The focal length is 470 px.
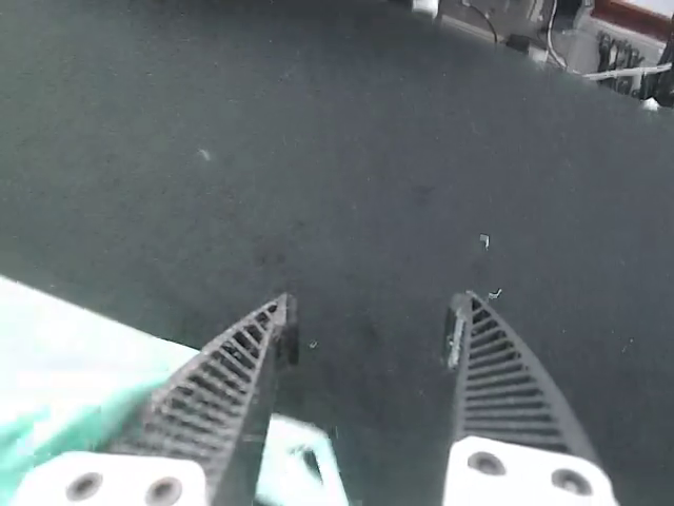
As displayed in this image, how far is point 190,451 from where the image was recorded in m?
0.084

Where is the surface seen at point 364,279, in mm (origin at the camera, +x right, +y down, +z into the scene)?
(10, 15, 274)

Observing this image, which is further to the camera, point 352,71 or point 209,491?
point 352,71

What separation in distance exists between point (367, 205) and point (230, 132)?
0.104m

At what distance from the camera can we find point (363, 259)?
280mm

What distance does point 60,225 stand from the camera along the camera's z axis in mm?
274

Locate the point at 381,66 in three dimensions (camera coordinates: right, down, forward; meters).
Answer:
(0.025, -0.136, 0.349)

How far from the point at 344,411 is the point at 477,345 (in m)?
0.147

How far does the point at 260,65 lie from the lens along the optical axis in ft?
1.121

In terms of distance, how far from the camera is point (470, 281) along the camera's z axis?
0.920ft

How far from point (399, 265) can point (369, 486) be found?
0.390 ft

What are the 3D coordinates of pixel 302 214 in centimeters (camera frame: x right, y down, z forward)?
(-2.7, -2.4, 29.0)

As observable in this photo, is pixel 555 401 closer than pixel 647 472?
Yes

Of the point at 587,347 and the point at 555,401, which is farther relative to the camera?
the point at 587,347

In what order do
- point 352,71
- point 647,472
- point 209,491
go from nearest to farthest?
point 209,491 → point 647,472 → point 352,71

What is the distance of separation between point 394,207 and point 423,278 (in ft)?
0.167

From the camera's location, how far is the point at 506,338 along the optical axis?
111 mm

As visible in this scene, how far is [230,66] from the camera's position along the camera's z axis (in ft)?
1.113

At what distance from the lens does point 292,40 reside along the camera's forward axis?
0.353 meters

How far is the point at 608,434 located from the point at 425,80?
0.833ft

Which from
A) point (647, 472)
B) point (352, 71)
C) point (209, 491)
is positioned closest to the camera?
point (209, 491)

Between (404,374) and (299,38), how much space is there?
0.255 m

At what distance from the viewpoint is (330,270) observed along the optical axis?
275mm
